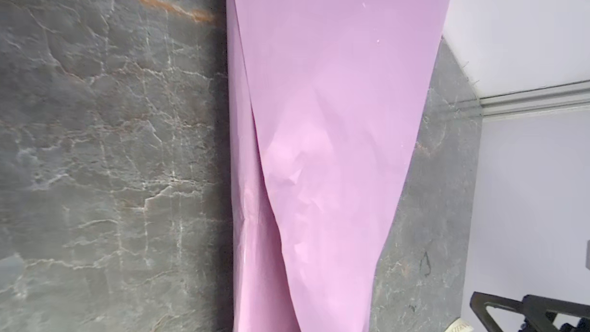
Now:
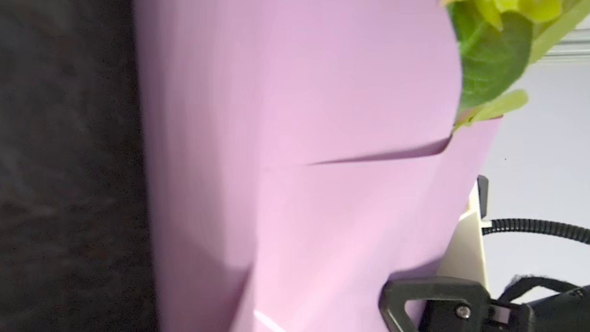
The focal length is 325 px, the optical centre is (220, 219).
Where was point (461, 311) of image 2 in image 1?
moved
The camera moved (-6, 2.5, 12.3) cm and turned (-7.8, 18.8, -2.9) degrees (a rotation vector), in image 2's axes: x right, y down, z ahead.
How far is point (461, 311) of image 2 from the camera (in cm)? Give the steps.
Same point in image 1: it moved, so can't triangulate
Estimated depth ≈ 19.0 cm
